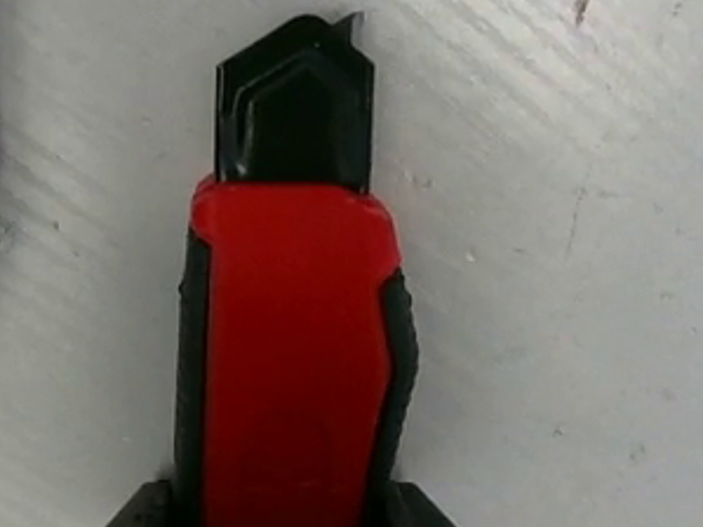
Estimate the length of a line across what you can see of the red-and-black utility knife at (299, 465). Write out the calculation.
Physical span ≈ 3.0 cm
Opposite edges: (174, 461), (388, 469)
Apparent span = √((388 - 174)² + (469 - 461)²) = 214 px
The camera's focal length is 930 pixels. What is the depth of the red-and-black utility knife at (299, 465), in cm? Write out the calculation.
Distance from the camera = focal length × physical span / apparent span = 930 × 3.0 / 214 = 13.0 cm
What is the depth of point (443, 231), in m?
0.13
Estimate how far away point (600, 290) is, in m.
0.14
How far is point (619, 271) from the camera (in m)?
0.14
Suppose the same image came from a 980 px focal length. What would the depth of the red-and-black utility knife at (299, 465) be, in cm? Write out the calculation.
Distance from the camera = focal length × physical span / apparent span = 980 × 3.0 / 214 = 13.7 cm
